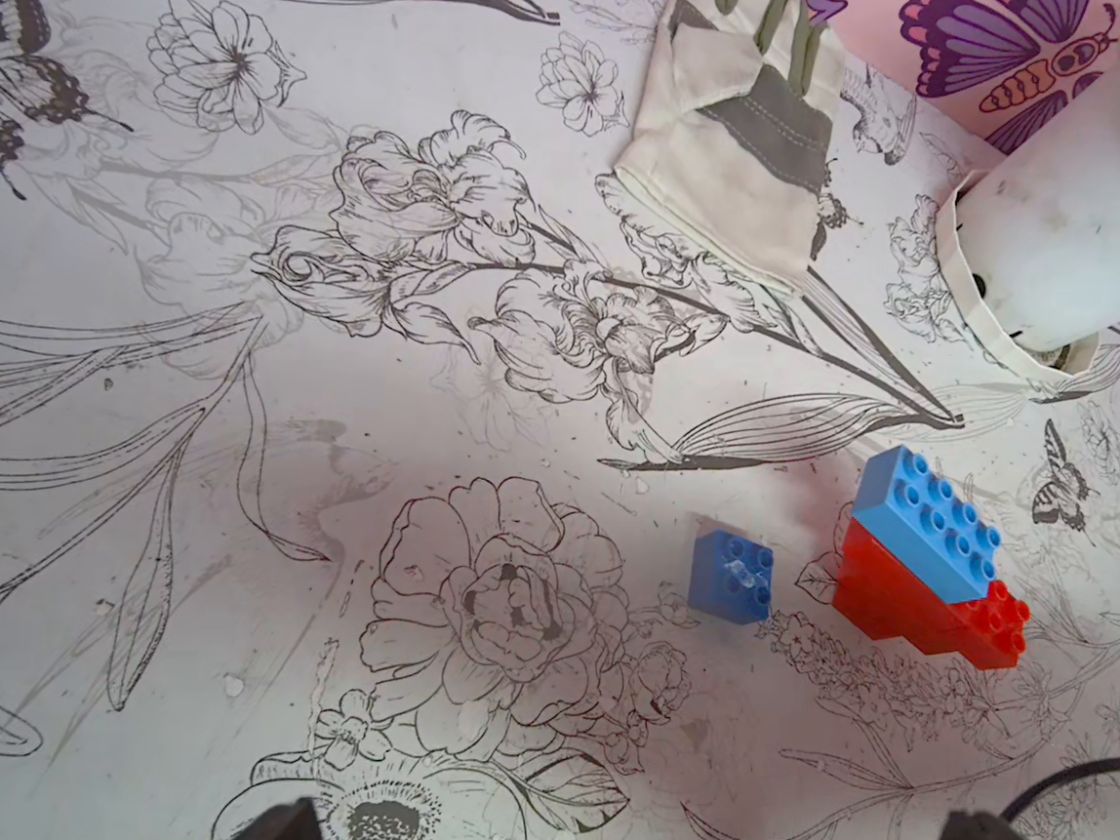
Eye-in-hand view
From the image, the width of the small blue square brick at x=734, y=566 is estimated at 4 centimeters.
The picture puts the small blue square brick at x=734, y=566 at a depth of 29 centimeters.
